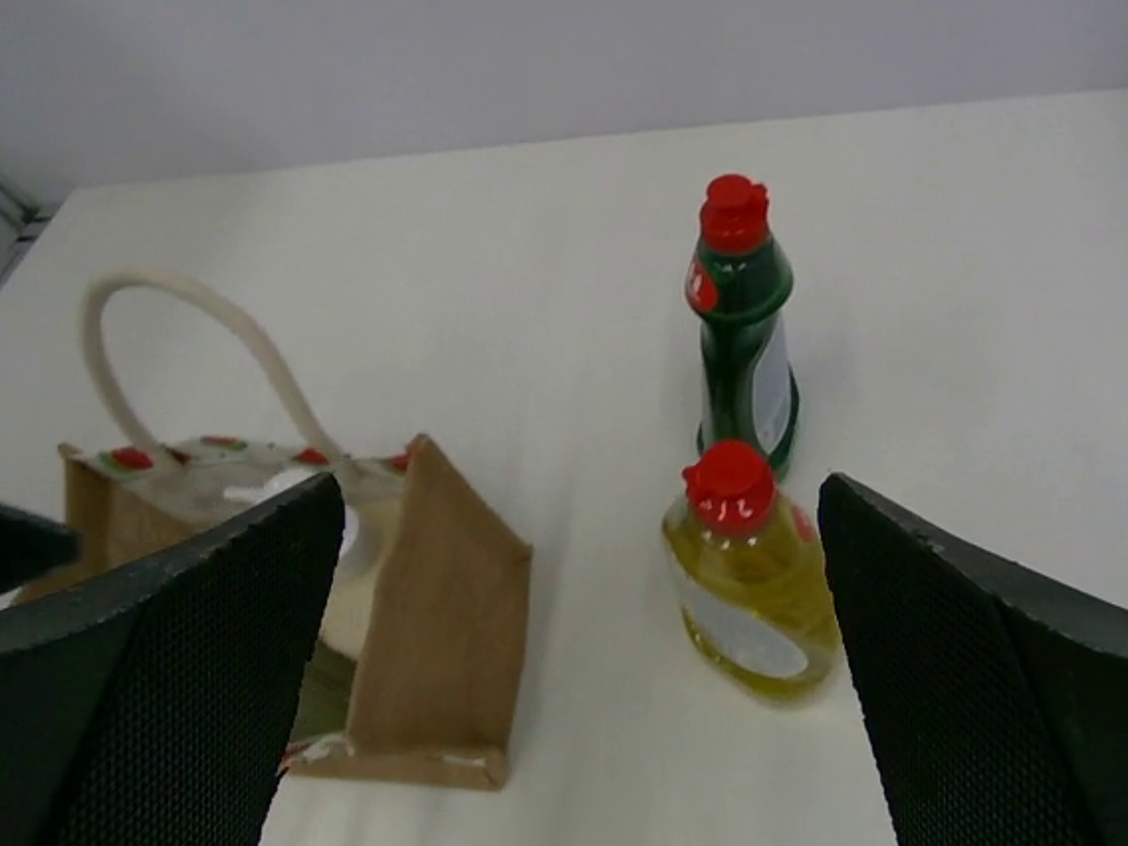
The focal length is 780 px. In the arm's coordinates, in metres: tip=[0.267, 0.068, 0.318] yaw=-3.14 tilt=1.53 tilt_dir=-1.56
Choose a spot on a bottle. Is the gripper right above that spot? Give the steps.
Bottle: at (744, 547)
Spot straight below the gripper: (721, 783)
Offset right in the picture ≈ 0.028 m
Offset up in the picture ≈ 0.044 m
Picture right, in the arm's axes = (cos(yaw), sin(yaw)) = (cos(-3.14), sin(-3.14)) = (-1.000, -0.002)
Picture up, in the arm's axes = (-sin(yaw), cos(yaw)) = (0.002, -1.000)
Move = offset right × picture right + offset up × picture up = 0.028 × (-1.000, -0.002) + 0.044 × (0.002, -1.000) = (-0.028, -0.044) m
Goal = tip + move = (0.267, 0.068) + (-0.028, -0.044) = (0.239, 0.024) m
Length of the move = √((-0.028)² + (-0.044)²) = 0.052 m
Lined up (within 0.02 m)? 0.052 ≥ 0.02, so no
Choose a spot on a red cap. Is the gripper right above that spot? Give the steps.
Red cap: at (730, 488)
Spot straight below the gripper: (721, 783)
Offset right in the picture ≈ 0.027 m
Offset up in the picture ≈ 0.051 m
Picture right, in the arm's axes = (cos(yaw), sin(yaw)) = (cos(-3.14), sin(-3.14)) = (-1.000, -0.002)
Picture up, in the arm's axes = (-sin(yaw), cos(yaw)) = (0.002, -1.000)
Move = offset right × picture right + offset up × picture up = 0.027 × (-1.000, -0.002) + 0.051 × (0.002, -1.000) = (-0.027, -0.051) m
Goal = tip + move = (0.267, 0.068) + (-0.027, -0.051) = (0.240, 0.017) m
Length of the move = √((-0.027)² + (-0.051)²) = 0.058 m
Lined up (within 0.02 m)? 0.058 ≥ 0.02, so no
